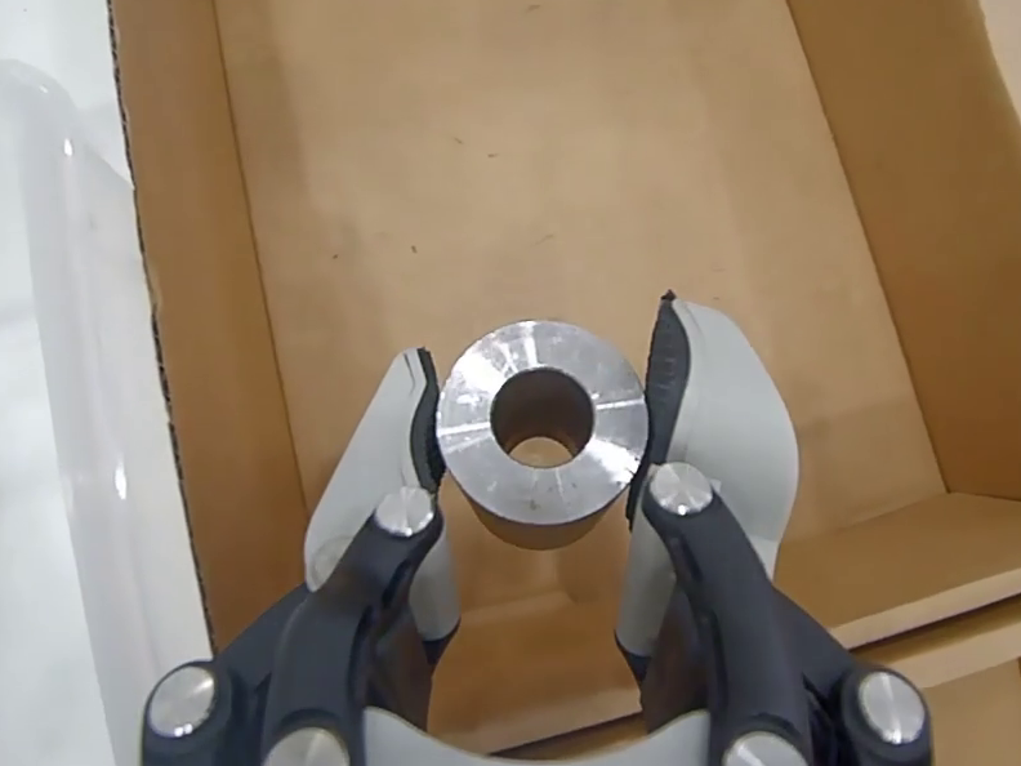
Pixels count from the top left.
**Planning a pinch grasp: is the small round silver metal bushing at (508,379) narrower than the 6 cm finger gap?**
Yes

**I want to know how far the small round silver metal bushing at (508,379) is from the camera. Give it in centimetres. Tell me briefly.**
Roughly 11.4 cm from the viewpoint.

